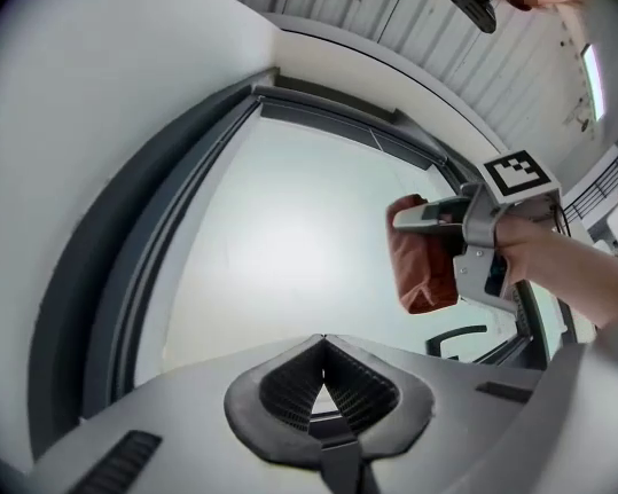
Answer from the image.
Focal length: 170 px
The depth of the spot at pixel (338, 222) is 13.8 inches.
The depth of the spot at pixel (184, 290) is 8.1 inches.
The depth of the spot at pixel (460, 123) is 39.0 inches.
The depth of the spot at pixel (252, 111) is 16.1 inches.
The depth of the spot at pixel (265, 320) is 8.6 inches.
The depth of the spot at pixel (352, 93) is 37.7 inches.
